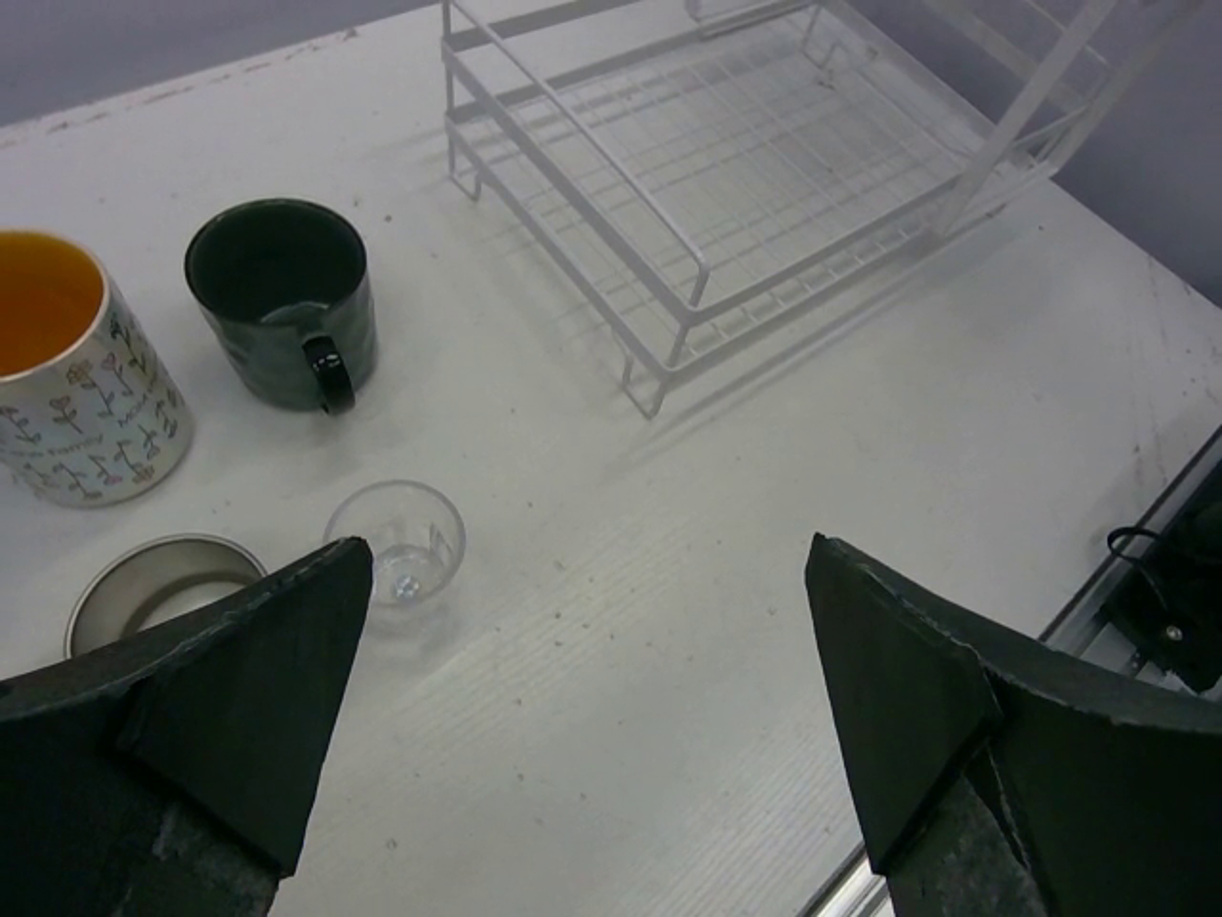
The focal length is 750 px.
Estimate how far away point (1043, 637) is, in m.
0.446
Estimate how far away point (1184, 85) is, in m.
0.609
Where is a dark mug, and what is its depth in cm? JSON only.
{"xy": [277, 268], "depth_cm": 43.4}
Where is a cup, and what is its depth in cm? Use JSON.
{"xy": [96, 419], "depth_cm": 33.9}
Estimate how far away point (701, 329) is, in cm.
51.9
